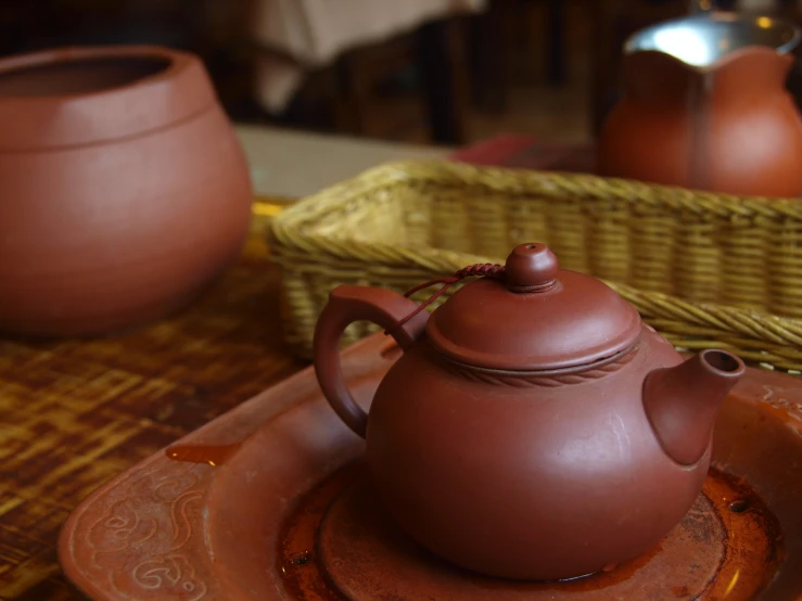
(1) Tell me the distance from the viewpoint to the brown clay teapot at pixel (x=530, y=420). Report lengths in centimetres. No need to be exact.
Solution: Roughly 43 centimetres.
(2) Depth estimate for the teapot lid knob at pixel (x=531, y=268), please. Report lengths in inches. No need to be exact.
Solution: 17 inches, roughly.
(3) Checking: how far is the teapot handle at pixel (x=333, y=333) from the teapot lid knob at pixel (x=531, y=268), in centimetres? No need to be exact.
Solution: Estimated: 9 centimetres.
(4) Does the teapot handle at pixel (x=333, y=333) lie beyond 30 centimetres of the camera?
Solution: yes
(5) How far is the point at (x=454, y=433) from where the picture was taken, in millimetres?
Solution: Somewhere near 442 millimetres.
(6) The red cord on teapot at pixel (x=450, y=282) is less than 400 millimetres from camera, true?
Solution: no
